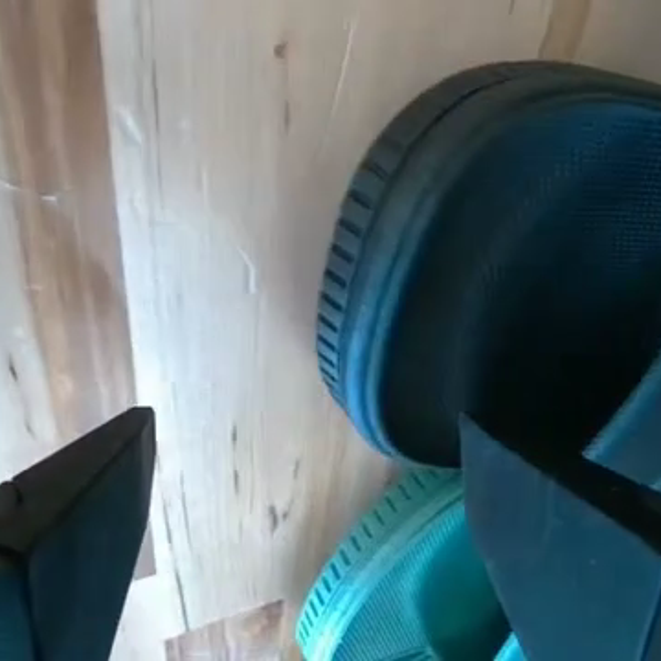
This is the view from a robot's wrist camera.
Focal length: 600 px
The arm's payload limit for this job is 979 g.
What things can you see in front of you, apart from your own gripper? Dark blue slide, teal slide, wooden floor
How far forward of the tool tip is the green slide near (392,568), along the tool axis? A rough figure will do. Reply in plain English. 4cm forward.
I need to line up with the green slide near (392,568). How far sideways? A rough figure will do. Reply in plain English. Should be 3cm right.
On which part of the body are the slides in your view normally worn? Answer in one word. Feet
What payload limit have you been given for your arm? 979 g
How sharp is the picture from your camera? Slightly soft and blurry
